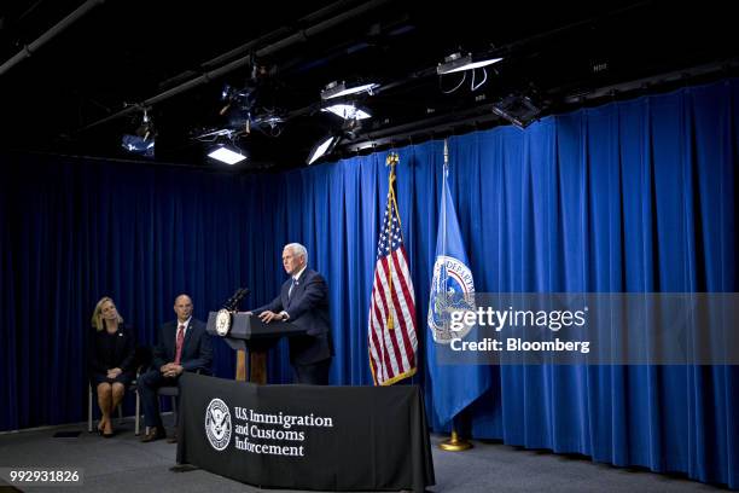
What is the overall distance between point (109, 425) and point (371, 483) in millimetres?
3368

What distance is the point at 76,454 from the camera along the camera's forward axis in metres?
5.86

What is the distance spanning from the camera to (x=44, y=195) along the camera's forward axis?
23.5ft

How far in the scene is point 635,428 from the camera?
4.98m

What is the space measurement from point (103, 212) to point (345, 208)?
2.59 metres

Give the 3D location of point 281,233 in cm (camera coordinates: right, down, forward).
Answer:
(-99, -14, 807)

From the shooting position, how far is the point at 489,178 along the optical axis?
5.98m

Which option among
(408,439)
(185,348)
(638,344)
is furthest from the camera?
(185,348)

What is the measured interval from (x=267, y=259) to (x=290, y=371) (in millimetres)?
1320

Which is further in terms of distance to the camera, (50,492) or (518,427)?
(518,427)

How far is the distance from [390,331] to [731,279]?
9.12 ft

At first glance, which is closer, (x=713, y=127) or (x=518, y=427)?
(x=713, y=127)

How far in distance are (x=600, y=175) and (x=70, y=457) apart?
471 cm

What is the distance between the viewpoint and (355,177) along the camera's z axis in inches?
281

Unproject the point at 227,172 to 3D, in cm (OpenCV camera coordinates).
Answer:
(-169, -88, 849)

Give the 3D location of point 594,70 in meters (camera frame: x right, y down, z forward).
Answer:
(1.64, -1.28, 5.18)

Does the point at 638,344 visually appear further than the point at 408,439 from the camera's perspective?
Yes

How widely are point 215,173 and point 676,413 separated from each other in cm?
566

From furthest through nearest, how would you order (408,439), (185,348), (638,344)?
(185,348), (638,344), (408,439)

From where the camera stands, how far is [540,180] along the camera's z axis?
18.3 ft

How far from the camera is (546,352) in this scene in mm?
5488

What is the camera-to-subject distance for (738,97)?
4500mm

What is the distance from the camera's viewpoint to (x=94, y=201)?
7480 millimetres
